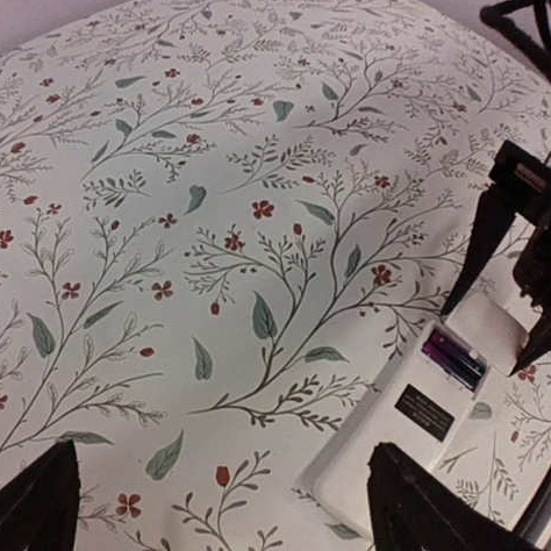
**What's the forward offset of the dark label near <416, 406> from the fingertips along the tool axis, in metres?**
0.08 metres forward.

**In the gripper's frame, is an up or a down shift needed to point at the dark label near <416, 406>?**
You'd move down.

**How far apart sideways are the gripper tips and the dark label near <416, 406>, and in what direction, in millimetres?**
Estimate: 107 millimetres right.

